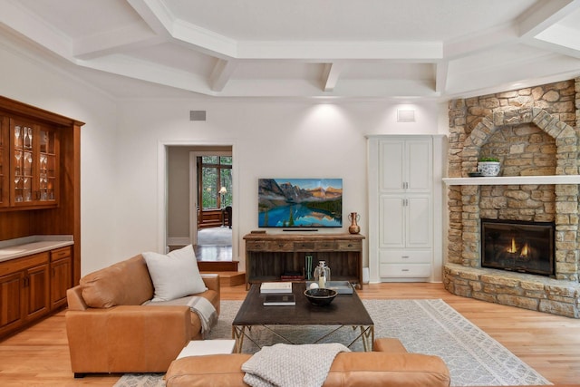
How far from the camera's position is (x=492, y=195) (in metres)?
5.01

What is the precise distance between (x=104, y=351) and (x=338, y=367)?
2075 mm

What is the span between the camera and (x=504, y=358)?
2.96 meters

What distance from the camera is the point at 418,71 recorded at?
4980 mm

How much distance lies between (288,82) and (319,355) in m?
4.54

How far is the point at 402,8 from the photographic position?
327 cm

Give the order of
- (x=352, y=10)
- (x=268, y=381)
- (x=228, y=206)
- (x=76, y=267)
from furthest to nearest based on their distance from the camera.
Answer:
(x=228, y=206) > (x=76, y=267) > (x=352, y=10) > (x=268, y=381)

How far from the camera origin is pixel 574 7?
2961mm

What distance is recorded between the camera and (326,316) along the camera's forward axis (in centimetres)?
274

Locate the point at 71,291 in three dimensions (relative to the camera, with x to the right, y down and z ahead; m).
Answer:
(-1.65, 0.74, 2.63)

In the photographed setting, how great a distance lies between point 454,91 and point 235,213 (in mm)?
3782

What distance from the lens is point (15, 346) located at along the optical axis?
3232 millimetres

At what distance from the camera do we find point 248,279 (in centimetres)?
517

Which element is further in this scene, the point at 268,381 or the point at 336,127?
the point at 336,127

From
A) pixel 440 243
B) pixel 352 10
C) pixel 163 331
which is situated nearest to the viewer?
pixel 163 331

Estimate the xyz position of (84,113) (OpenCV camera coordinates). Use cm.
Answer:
(-276, -107, 470)

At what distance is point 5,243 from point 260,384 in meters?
4.03

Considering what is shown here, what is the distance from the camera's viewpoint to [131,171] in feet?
18.3

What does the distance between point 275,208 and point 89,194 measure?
266 cm

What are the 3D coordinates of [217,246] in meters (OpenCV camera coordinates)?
(-1.65, 1.19, 7.90)

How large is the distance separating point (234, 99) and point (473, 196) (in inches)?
153

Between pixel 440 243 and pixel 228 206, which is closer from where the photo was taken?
pixel 440 243

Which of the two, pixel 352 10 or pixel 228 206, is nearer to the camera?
pixel 352 10
